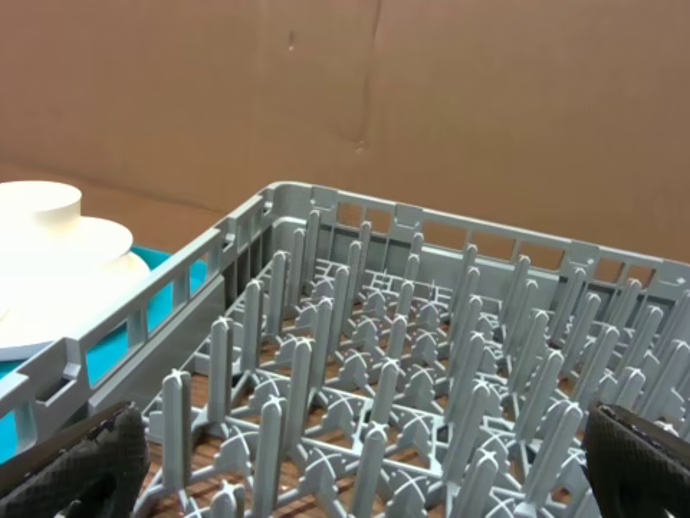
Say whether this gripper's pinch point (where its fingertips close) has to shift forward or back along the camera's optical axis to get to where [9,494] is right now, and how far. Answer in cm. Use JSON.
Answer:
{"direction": "back", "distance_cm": 3.3}

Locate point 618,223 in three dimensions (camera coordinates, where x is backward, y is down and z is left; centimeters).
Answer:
(-52.4, -4.1, -31.7)

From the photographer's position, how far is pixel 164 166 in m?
0.670

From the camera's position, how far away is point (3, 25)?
66.2 cm

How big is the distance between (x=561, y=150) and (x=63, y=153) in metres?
0.693

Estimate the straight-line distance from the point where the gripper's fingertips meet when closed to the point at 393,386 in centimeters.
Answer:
18.6

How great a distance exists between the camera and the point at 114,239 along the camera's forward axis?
42.8 cm

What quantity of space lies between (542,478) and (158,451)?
0.762ft

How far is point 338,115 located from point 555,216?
0.288m

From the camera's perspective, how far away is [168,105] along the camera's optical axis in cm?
63.5

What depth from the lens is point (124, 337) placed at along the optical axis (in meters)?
0.394

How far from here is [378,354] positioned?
39.8 centimetres

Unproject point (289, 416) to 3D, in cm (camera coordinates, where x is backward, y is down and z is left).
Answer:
(-29.3, 9.8, 3.4)

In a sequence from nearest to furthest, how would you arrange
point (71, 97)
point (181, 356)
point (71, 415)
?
point (71, 415) → point (181, 356) → point (71, 97)

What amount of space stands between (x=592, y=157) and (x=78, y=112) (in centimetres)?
68.8

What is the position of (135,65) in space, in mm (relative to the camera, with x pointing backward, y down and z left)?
(-628, -257, 277)

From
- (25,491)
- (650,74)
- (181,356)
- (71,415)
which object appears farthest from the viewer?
(650,74)

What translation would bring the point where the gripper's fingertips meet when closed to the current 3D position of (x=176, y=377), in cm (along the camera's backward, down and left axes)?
(-13.6, 2.3, 8.6)

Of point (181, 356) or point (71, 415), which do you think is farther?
point (181, 356)

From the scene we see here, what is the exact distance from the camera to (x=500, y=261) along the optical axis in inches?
19.49

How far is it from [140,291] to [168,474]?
10.4cm

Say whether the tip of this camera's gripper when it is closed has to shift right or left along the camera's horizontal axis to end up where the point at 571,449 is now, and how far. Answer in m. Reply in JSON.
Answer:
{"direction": "right", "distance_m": 0.146}

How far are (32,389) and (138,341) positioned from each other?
0.082 metres

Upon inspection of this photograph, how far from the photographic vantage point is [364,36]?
53.4cm

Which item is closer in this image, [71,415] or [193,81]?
[71,415]

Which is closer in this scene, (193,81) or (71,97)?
(193,81)

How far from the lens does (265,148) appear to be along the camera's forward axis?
61.7cm
